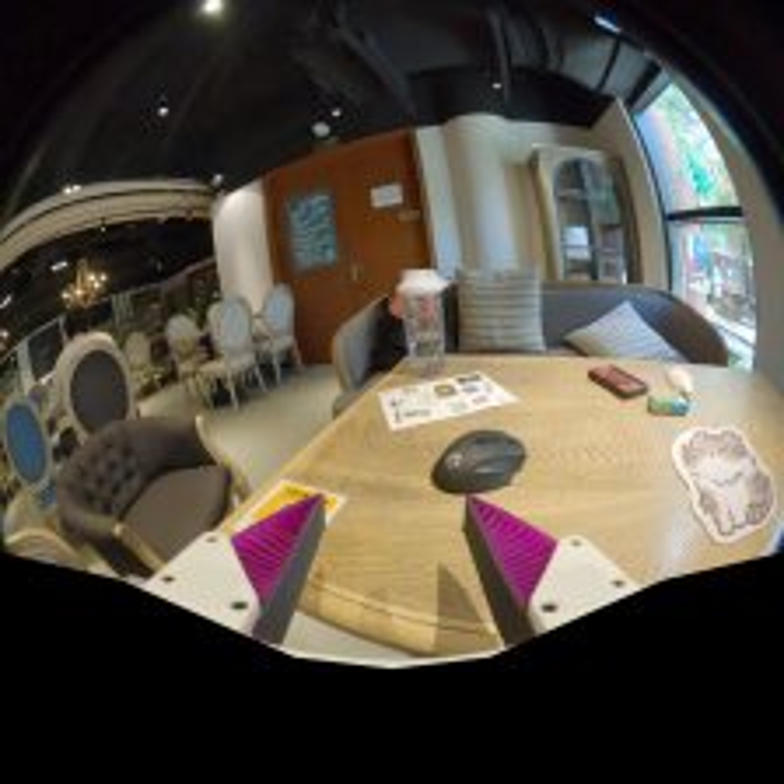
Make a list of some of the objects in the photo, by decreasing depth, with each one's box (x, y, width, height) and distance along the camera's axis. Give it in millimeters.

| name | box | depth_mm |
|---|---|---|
| white wooden chair | [122, 329, 39, 67] | 3339 |
| white wooden chair | [256, 284, 48, 101] | 3207 |
| white wooden chair | [164, 315, 42, 84] | 2945 |
| white printed paper | [371, 186, 31, 24] | 2689 |
| white wooden chair | [196, 298, 70, 112] | 2506 |
| striped cushion | [458, 270, 88, 84] | 1391 |
| striped cushion | [564, 301, 122, 59] | 1107 |
| clear plastic bottle | [396, 270, 52, 104] | 585 |
| white printed paper | [378, 371, 140, 59] | 550 |
| yellow card | [231, 480, 115, 52] | 350 |
| black computer mouse | [430, 430, 95, 64] | 321 |

